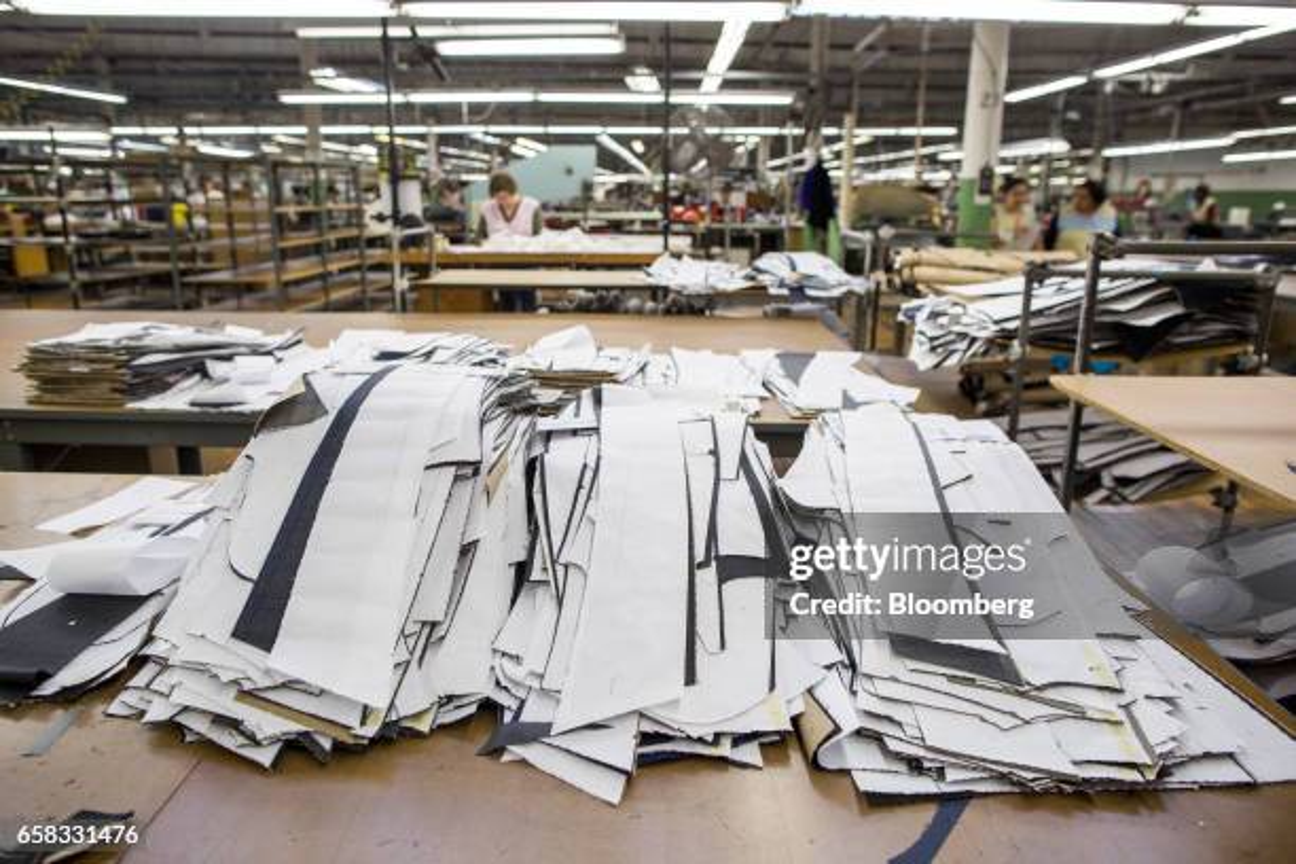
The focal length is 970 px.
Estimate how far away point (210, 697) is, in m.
1.293
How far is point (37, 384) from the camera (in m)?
2.037
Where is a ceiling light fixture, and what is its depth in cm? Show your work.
Location: (471, 30)
Endpoints: (297, 30), (615, 30)
Size in the image = 615 − 297 = 318 px
Real size ≈ 129.3 cm
Distance = focal length × real size ÷ size in the image = 970 × 129.3 ÷ 318 = 394.4 cm
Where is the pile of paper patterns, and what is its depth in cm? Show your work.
Location: (348, 568)
Endpoints: (208, 738), (509, 378)
Size in the image = √((509 − 208)² + (738 − 378)²) = 469 px
Real size ≈ 65.5 cm
Distance = focal length × real size ÷ size in the image = 970 × 65.5 ÷ 469 = 135.5 cm
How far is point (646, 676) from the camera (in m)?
1.299
